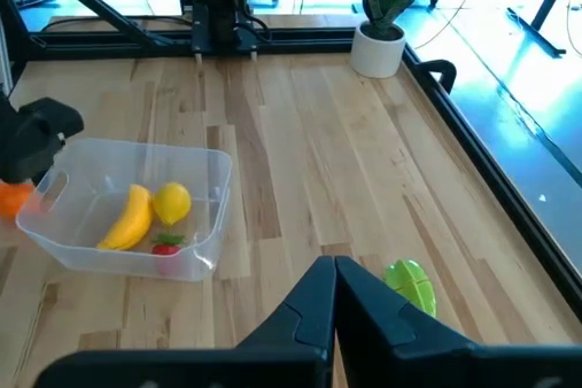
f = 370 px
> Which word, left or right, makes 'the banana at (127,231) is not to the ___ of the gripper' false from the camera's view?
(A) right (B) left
B
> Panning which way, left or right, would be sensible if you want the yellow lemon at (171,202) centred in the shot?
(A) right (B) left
B
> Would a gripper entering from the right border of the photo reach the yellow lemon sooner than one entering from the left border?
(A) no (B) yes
A
